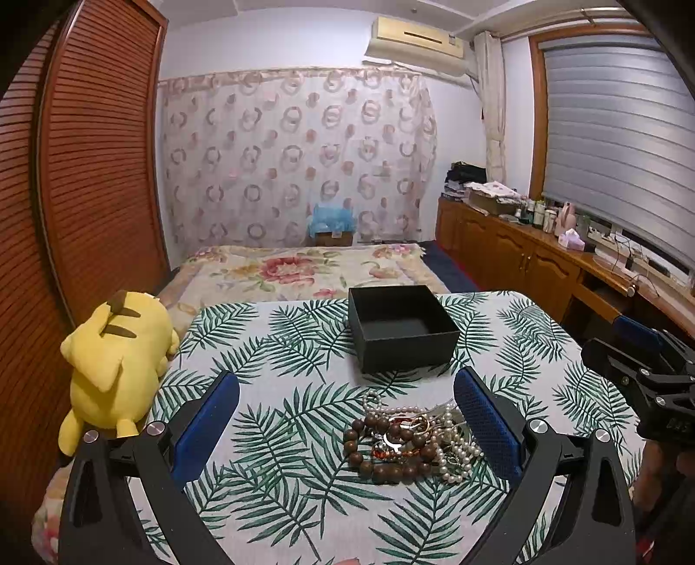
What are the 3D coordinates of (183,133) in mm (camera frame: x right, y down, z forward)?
(-1311, -1302, 1543)

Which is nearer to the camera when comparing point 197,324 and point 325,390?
point 325,390

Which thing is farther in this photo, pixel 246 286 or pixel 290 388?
pixel 246 286

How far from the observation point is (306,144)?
1.845m

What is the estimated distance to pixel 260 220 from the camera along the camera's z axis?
6.746 feet

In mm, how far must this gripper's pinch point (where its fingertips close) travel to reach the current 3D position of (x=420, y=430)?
162

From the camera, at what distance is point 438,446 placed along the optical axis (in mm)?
223

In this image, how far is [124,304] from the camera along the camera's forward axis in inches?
20.03

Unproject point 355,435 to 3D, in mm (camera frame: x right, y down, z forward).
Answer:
(8, 140, 242)

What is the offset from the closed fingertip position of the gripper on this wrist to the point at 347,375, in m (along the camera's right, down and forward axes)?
(0.000, 0.065, 0.196)

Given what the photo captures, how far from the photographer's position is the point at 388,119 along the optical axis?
183.1 cm

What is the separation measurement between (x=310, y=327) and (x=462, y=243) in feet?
6.288

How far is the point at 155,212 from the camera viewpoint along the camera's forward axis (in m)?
1.010

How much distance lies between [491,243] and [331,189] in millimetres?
1314

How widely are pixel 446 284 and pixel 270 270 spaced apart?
0.848 m

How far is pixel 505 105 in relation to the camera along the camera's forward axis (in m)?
1.543

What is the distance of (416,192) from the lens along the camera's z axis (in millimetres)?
2153

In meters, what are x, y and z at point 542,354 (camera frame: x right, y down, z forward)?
(0.325, 0.097, 0.350)

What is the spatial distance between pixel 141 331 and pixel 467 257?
6.804 feet

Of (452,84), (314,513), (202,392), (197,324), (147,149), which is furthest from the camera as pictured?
(452,84)

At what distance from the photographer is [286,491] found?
0.625ft

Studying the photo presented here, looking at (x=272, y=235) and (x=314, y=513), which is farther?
(x=272, y=235)

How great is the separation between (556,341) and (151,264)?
146.3 centimetres

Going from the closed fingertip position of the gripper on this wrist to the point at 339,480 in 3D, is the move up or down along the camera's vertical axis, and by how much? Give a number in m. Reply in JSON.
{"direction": "down", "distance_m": 0.136}

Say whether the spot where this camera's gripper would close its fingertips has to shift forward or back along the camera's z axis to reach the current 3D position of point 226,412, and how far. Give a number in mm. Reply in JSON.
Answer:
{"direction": "back", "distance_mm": 37}

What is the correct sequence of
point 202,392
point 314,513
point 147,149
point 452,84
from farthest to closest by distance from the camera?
1. point 452,84
2. point 147,149
3. point 202,392
4. point 314,513

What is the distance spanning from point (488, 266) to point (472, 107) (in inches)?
62.26
